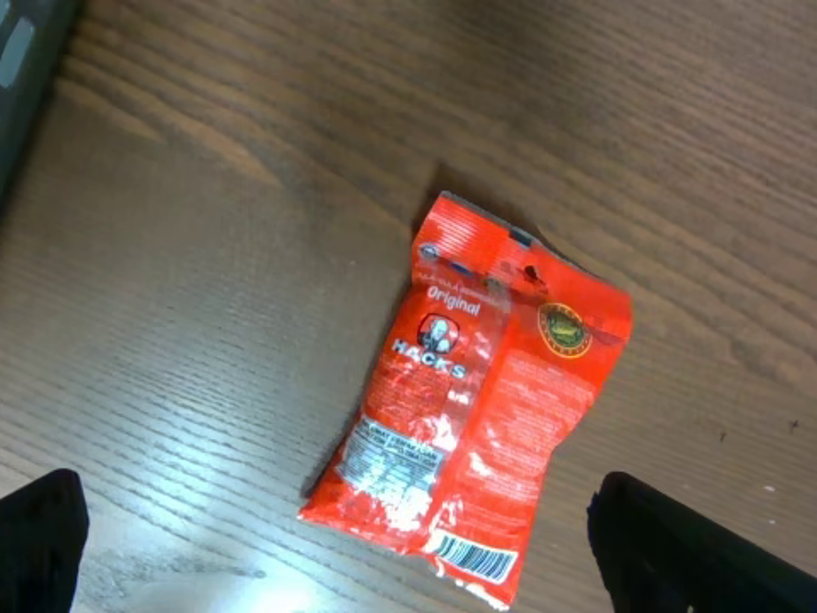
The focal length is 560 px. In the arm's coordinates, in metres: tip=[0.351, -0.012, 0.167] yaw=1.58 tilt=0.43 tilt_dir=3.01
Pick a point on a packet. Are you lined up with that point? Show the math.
Packet: pixel (506, 341)
Going straight down, the gripper lands at: (308, 363)
Offset right in the image ≈ 0.086 m
Offset up in the image ≈ 0.015 m
Image right, in the arm's axes = (cos(yaw), sin(yaw)) = (cos(1.58), sin(1.58)) = (-0.009, 1.000)
Image up, in the arm's axes = (-sin(yaw), cos(yaw)) = (-1.000, -0.009)
Move = offset right * image right + offset up * image up = 0.086 * (-0.009, 1.000) + 0.015 * (-1.000, -0.009) = (-0.016, 0.086) m
Target = tip + move = (0.351, -0.012) + (-0.016, 0.086) = (0.335, 0.074) m
Distance to move = sqrt((-0.016)^2 + 0.086^2) = 0.087 m
Lined up (within 0.02 m)? 0.087 >= 0.02, so no
